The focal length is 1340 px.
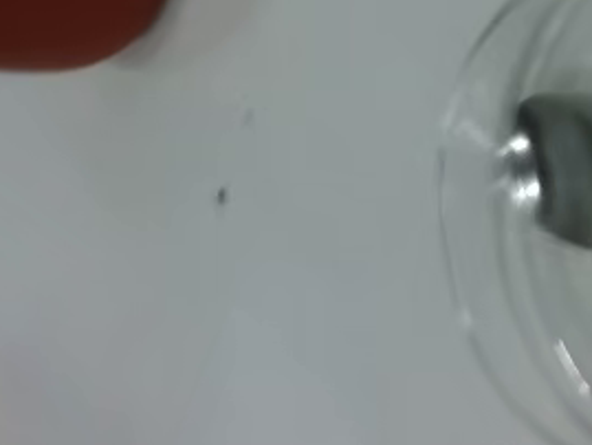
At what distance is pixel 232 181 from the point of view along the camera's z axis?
12.92 inches

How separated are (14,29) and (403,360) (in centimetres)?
13.9

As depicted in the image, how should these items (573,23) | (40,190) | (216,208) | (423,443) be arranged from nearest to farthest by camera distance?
(573,23), (423,443), (216,208), (40,190)

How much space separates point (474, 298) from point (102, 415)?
182mm

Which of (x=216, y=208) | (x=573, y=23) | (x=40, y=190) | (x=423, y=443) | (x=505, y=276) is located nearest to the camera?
(x=573, y=23)

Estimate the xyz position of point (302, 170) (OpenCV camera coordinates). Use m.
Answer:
(0.001, -0.012, 0.301)

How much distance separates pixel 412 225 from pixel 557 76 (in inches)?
2.07

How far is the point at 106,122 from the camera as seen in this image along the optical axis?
0.387 m

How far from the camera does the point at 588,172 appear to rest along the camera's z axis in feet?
0.716

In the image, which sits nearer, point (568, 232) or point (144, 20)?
point (568, 232)

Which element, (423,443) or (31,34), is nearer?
(423,443)

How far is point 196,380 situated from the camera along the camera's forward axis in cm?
35.2

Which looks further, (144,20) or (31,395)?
(31,395)

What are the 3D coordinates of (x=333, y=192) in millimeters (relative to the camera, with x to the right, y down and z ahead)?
(8, -6, 291)

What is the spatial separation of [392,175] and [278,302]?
0.186 feet

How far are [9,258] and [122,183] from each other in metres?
0.096

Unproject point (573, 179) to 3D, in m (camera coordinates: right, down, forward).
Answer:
(0.046, -0.007, 0.222)

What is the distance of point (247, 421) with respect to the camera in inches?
13.03

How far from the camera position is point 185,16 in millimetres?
342

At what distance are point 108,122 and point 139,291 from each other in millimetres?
50

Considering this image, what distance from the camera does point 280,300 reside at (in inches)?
12.34

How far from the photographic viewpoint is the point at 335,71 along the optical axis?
0.939ft

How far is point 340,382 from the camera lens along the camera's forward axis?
0.966 ft
